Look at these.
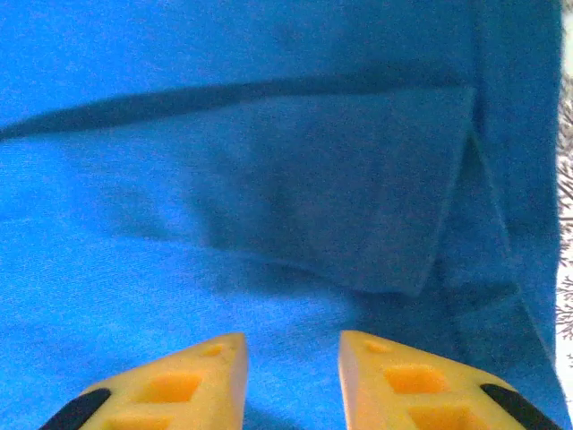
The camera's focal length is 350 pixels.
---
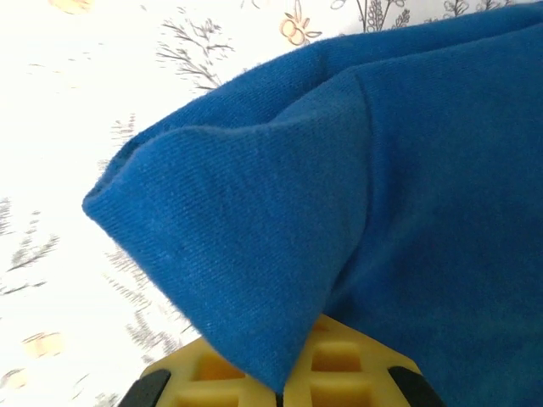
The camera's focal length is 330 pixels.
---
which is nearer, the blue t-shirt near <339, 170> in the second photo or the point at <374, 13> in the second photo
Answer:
The blue t-shirt near <339, 170> in the second photo
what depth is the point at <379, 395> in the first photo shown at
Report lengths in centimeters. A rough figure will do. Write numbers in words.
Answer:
Six centimetres
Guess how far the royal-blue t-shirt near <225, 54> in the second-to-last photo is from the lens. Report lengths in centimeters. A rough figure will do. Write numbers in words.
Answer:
Ten centimetres
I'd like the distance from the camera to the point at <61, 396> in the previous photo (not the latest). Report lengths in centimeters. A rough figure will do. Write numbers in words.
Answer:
Thirteen centimetres
